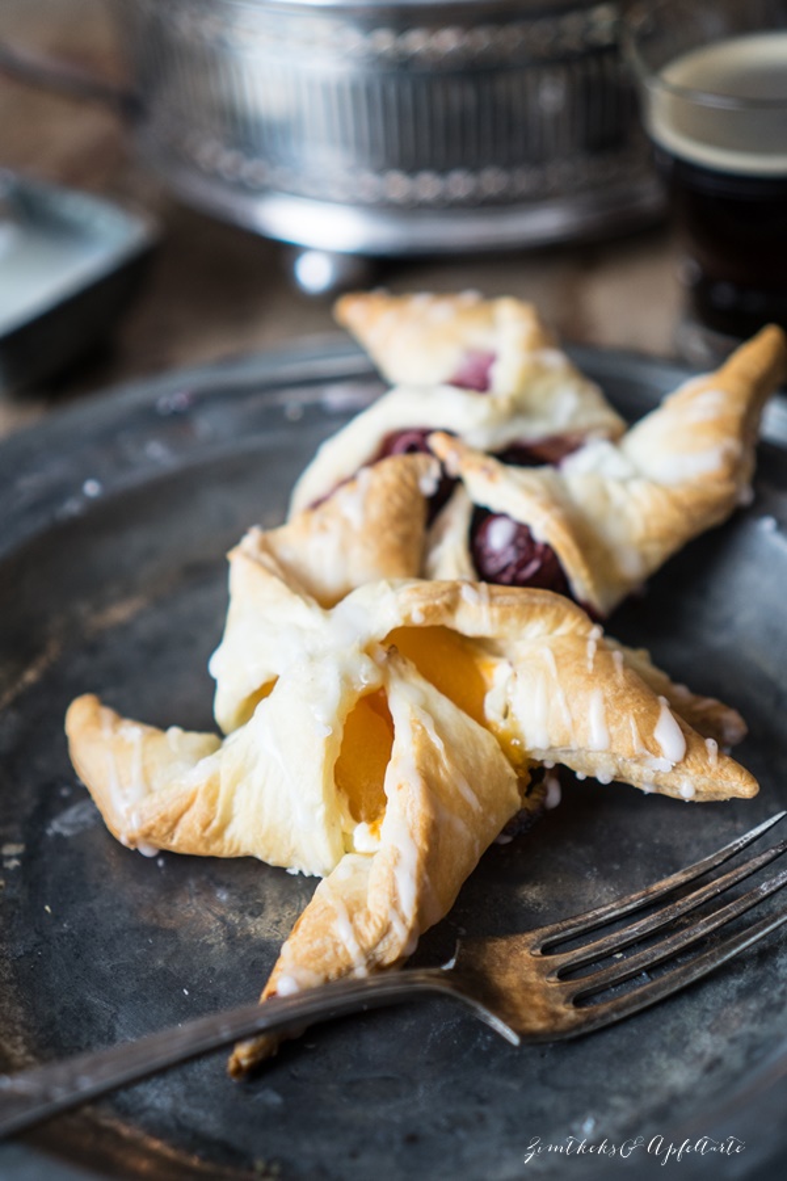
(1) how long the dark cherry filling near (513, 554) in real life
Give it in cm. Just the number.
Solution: 2.2
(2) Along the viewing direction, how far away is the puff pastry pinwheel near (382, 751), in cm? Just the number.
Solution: 33.9
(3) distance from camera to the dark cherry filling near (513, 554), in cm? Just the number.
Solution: 37.1
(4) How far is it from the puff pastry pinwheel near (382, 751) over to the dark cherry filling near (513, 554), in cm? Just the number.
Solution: 5.2
